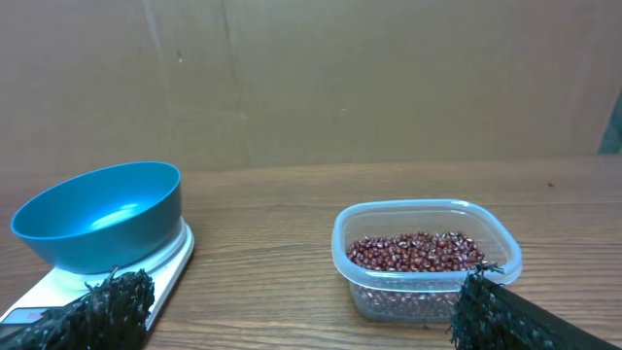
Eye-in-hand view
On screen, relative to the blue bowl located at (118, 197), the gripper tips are lower.
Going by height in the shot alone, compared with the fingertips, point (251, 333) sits lower.
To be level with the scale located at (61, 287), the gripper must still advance 0.180m.
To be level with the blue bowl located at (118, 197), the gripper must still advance 0.301m.
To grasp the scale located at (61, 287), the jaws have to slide left.
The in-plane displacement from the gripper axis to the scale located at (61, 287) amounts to 0.265m left and 0.179m down.
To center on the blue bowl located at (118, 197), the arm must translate left.
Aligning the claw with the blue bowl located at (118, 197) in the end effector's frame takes 0.261m left and 0.136m down.
